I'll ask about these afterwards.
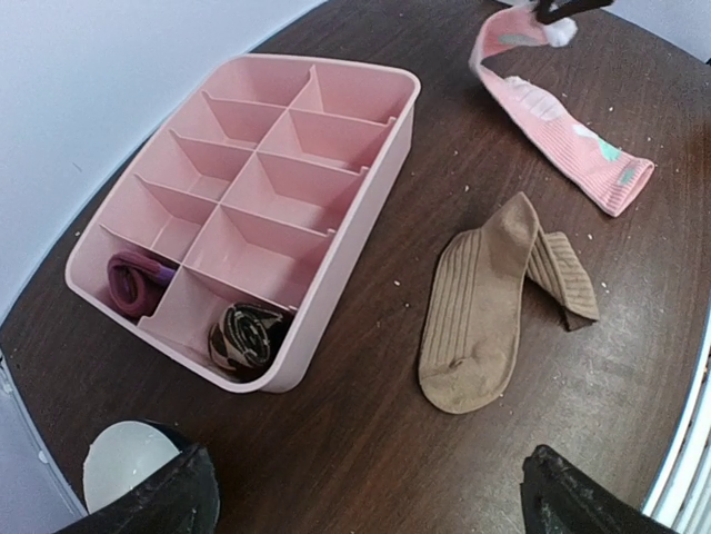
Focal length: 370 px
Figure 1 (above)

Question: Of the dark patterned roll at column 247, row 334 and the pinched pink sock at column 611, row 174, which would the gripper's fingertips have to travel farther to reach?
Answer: the pinched pink sock

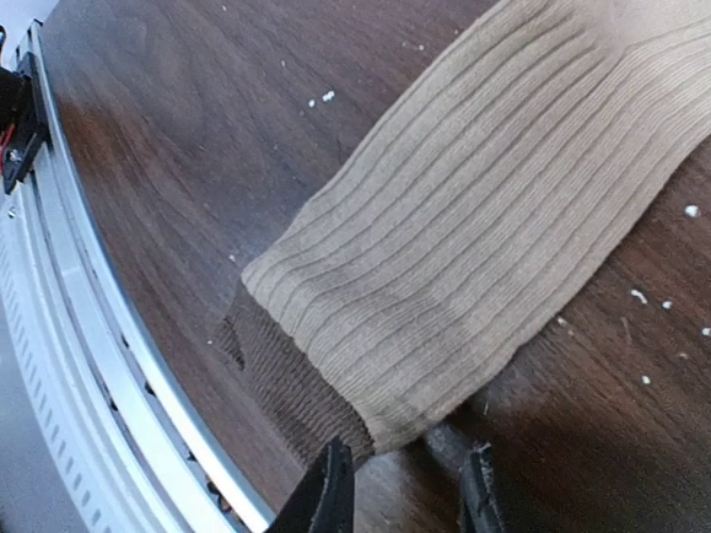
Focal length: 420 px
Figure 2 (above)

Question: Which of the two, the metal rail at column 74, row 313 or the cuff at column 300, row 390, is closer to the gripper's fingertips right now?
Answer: the cuff

